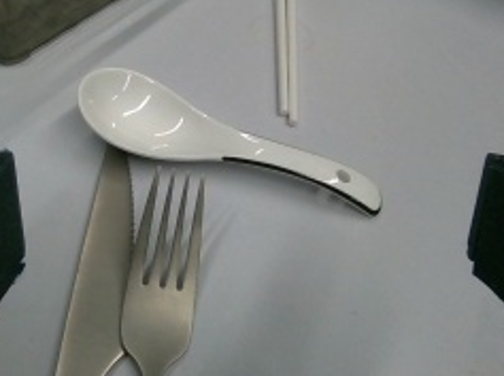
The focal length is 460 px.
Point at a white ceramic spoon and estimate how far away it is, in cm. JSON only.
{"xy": [132, 111], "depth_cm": 20.4}
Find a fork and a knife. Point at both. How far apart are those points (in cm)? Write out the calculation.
Fork: pixel (162, 283), depth ≈ 16.1 cm
Knife: pixel (90, 345), depth ≈ 14.3 cm
Difference in the image plane ≈ 2.5 cm
Depth difference = 16.1 - 14.3 = 1.8 cm
Distance = √(difference in the image plane² + depth difference²) = √(2.5² + 1.8²) = 3.1 cm
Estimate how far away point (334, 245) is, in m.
0.18
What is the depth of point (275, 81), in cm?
24.9
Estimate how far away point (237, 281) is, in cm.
16.6
